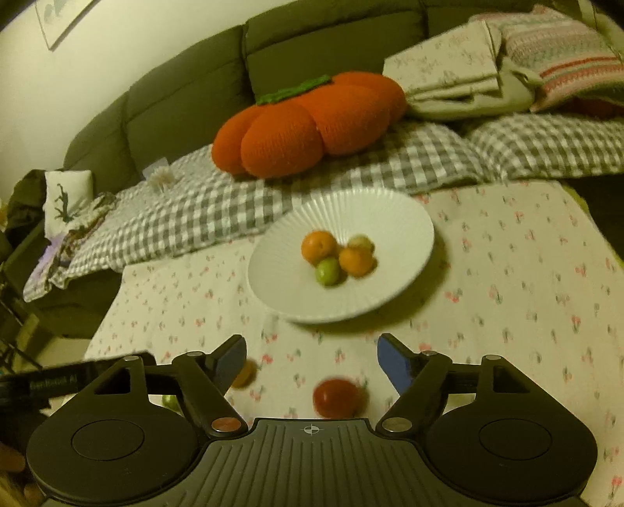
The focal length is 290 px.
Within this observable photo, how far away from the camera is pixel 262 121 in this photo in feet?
1.32

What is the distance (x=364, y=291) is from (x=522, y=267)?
174 millimetres

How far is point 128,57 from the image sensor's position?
0.86m

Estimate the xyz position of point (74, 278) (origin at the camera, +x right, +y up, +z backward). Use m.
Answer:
(-0.682, -0.024, -0.628)

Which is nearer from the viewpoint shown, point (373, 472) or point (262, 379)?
point (373, 472)

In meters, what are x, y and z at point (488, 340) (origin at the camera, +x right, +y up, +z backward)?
(0.152, -0.061, -0.214)

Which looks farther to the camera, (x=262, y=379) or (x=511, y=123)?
(x=511, y=123)

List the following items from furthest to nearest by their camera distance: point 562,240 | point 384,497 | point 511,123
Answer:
point 511,123, point 562,240, point 384,497

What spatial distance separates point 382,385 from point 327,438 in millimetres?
188

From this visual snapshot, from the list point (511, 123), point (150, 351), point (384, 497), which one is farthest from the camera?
point (511, 123)

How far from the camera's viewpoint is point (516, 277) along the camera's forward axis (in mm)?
244

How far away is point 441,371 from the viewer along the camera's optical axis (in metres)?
0.08

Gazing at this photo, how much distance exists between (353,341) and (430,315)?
0.252 feet

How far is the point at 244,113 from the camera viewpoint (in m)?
0.46

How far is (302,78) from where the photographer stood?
74.6cm

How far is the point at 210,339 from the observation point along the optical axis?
32.9 cm

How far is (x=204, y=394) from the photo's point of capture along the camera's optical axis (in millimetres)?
69

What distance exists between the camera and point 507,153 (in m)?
0.35

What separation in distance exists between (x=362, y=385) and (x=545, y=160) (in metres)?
0.41

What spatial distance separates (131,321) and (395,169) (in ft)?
1.59

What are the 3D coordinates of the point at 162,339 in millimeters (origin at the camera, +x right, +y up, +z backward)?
(-209, -96, -360)

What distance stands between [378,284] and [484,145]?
355mm

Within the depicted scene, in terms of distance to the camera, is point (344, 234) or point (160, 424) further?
point (344, 234)
